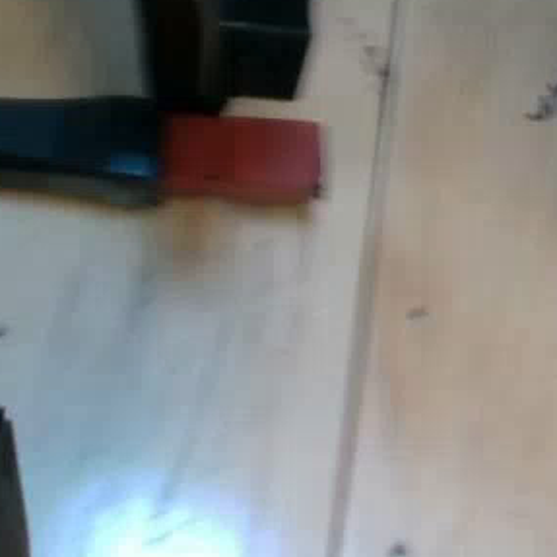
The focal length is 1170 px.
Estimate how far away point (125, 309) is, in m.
0.33
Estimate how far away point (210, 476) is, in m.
0.32
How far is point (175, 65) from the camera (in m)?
0.32
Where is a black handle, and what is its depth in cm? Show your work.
Position in the image: (92, 148)
Edges: (28, 187), (30, 101)
Span in pixels = √((30 - 28)² + (187 - 101)²) = 86 px
True span ≈ 2.4 cm
Depth = focal length · true span / span in pixels = 1170 · 2.4 / 86 = 32.7 cm
